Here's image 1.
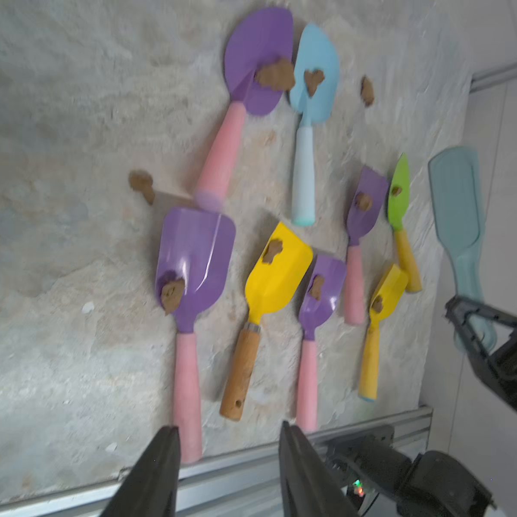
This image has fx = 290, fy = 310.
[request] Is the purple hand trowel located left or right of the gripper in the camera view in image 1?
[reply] right
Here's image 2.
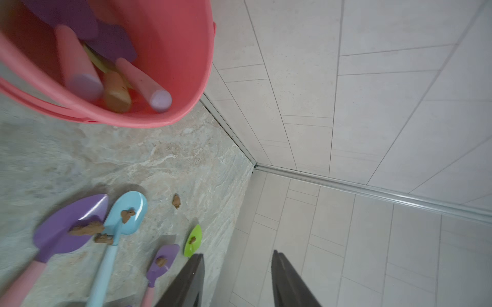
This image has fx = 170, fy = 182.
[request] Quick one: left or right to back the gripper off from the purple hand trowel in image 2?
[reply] right
